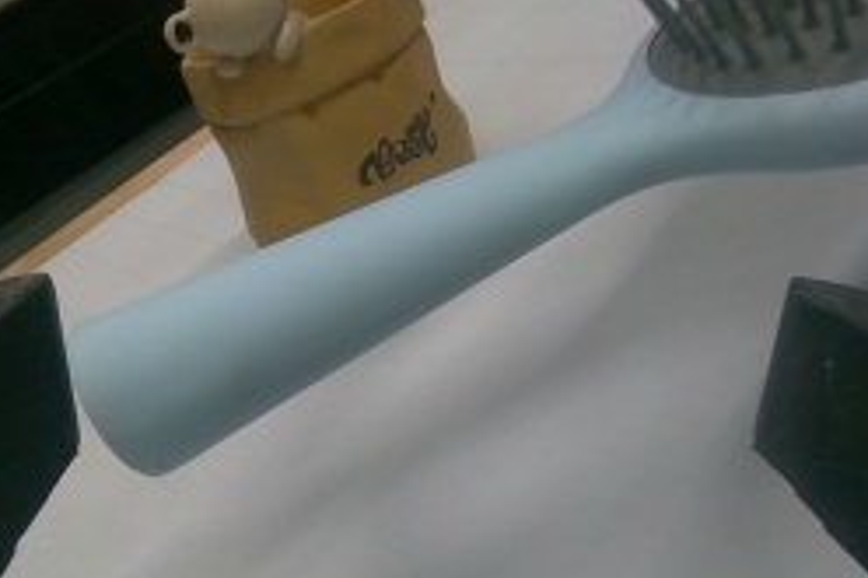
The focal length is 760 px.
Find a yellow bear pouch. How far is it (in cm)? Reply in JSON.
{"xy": [327, 96], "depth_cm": 21.9}
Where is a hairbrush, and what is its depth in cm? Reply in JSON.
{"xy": [477, 236], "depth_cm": 12.1}
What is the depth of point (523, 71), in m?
0.33
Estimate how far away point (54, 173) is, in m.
1.64
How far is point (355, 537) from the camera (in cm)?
17.1
